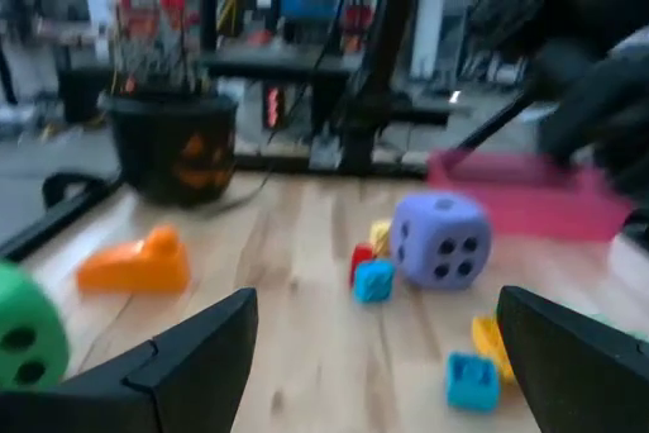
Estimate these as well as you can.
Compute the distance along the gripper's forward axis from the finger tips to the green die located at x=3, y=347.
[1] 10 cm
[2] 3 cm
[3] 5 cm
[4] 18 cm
1
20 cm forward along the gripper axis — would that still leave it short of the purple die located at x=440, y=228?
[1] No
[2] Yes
2
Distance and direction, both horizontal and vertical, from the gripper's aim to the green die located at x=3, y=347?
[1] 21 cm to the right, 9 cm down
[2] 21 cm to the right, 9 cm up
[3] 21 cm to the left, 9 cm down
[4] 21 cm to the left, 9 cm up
3
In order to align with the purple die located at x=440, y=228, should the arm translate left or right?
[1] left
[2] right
2
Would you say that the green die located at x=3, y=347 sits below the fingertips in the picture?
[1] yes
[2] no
1
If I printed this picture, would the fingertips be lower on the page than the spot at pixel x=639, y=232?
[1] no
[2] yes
2
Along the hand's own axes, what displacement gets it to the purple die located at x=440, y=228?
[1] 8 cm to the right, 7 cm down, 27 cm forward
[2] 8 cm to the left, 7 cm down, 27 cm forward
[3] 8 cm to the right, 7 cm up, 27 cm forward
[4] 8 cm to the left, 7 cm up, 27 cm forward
1
